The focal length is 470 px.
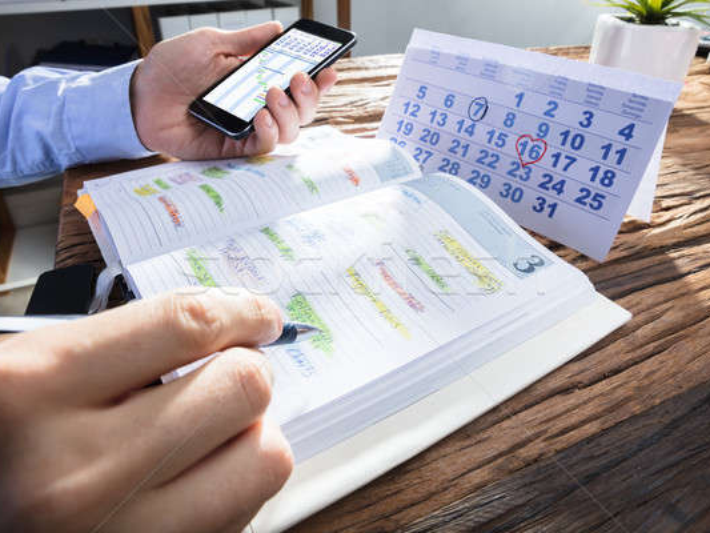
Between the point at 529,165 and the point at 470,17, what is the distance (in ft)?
1.92

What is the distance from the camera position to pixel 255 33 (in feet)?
1.69

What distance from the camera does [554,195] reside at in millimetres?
394

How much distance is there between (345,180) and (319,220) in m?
0.07

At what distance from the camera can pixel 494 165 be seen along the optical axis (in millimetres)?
431

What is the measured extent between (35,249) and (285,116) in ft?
4.09

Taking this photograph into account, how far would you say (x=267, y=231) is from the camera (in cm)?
33

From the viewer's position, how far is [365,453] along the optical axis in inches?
8.4

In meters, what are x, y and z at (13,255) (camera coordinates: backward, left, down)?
(-1.34, 0.97, -0.03)

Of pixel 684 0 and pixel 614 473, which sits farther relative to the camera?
pixel 684 0

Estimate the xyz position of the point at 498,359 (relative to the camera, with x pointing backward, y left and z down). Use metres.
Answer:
(-0.27, -0.08, 0.05)

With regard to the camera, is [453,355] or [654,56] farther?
[654,56]

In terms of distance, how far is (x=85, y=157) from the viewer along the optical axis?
48 centimetres

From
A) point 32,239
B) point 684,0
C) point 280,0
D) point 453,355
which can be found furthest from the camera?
point 32,239

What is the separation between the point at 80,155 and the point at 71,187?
0.17 ft

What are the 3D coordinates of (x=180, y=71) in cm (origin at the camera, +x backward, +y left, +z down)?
(-50, 19, -21)

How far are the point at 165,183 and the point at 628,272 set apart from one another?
37cm

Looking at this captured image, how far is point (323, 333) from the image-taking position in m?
0.26

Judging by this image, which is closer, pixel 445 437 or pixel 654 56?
pixel 445 437

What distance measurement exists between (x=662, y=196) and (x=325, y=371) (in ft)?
1.28

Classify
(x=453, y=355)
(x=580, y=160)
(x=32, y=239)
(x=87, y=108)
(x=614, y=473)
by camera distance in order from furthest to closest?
(x=32, y=239) → (x=87, y=108) → (x=580, y=160) → (x=453, y=355) → (x=614, y=473)

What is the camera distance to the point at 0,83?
19.5 inches

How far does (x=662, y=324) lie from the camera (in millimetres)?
295
